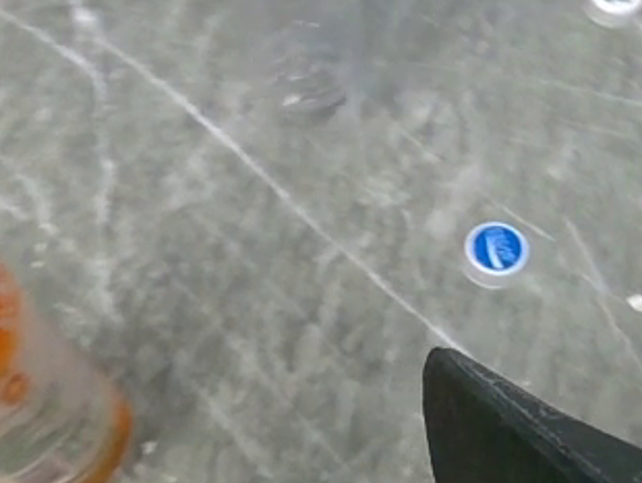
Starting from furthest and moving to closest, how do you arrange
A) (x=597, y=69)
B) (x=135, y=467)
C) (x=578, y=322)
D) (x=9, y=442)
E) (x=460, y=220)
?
(x=597, y=69) > (x=460, y=220) > (x=578, y=322) > (x=135, y=467) > (x=9, y=442)

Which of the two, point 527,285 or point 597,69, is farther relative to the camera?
point 597,69

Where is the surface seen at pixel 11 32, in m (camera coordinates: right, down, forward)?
(-0.199, -0.135, 0.506)

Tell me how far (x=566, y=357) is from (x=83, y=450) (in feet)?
0.741

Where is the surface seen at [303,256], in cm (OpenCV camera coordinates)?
(-1.0, 0.8, 42.4)

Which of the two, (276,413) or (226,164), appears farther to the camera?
(226,164)

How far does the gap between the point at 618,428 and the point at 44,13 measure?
411 millimetres

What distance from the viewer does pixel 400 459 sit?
1.225ft

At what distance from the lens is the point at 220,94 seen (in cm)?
47.5

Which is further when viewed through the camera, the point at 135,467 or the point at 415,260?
the point at 415,260

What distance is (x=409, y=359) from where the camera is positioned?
1.299 feet

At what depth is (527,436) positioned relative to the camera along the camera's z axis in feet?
0.353

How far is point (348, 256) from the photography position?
42.3cm

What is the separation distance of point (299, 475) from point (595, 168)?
0.222 m

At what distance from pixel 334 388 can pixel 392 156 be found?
13.5 cm

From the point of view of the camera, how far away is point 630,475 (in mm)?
94

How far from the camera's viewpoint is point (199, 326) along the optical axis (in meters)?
0.406

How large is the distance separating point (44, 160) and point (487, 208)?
0.249 meters

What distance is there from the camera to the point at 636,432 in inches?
14.87

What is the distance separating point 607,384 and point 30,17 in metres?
0.402

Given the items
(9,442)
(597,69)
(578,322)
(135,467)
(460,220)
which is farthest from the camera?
(597,69)

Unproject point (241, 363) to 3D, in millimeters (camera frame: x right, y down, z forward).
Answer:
(-40, 60, 397)

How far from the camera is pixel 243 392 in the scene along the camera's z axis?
1.279 ft
